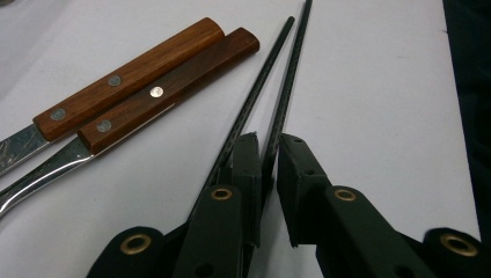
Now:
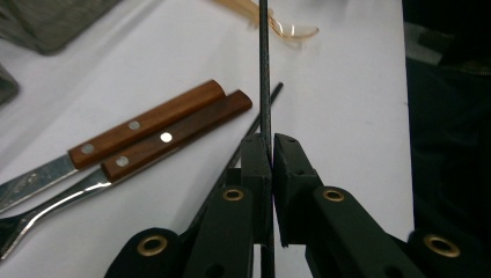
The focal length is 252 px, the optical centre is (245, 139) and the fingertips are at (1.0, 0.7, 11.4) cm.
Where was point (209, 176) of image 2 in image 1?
[215, 136]
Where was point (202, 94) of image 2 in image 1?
[195, 36]
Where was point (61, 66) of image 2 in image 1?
[16, 19]
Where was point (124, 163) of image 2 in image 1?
[107, 129]
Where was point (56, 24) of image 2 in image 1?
out of view
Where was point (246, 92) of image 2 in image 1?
[250, 29]
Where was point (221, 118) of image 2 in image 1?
[223, 64]
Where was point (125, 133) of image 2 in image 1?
[104, 91]
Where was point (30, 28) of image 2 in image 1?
out of view
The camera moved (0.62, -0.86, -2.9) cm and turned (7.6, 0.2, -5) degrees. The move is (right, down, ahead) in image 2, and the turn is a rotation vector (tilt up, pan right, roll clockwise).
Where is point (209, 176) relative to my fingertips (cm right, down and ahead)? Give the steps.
In image 1: (215, 136)
Lens distortion: small
With the camera's turn undone = (215, 136) rotated by (-7.6, -0.2, 5) degrees = (213, 167)
Shift in y = 167 - 176 = -9 px, too small to triangulate
Depth by eye ≈ 14.6 cm
Right of the camera = (x - centre x) × depth / focal length = (209 - 245) × 14.6 / 252 = -2.1 cm
Down from the camera = (y - centre y) × depth / focal length = (176 - 139) × 14.6 / 252 = 2.1 cm
Offset = (right, down, depth) - fingertips = (-2.1, 2.1, 14.6) - (1.0, 0.7, 11.4) = (-3.1, 1.4, 3.2) cm
Between the fingers? no
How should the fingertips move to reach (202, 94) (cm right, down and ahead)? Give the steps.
In image 1: (195, 36)
Lens distortion: small
With the camera's turn undone = (195, 36) rotated by (-7.6, -0.2, 5) degrees = (204, 69)
Shift in y = 69 - 94 = -25 px
Pixels from centre = 69 - 139 = -70 px
Depth = (focal length × move down - pixels from centre × move ahead) / shift = (252 × (-0.86) - (-70) × (-2.9)) / (-25) = (-216.72 - 203) / (-25) = -419.72 / (-25) = 16.8 cm
Right of the camera = (x - centre x) × depth / focal length = (202 - 245) × 16.8 / 252 = -2.9 cm
Down from the camera = (y - centre y) × depth / focal length = (94 - 139) × 16.8 / 252 = -3.0 cm
Offset = (right, down, depth) - fingertips = (-2.9, -3.0, 16.8) - (1.0, 0.7, 11.4) = (-3.9, -3.7, 5.4) cm
Between the fingers? no
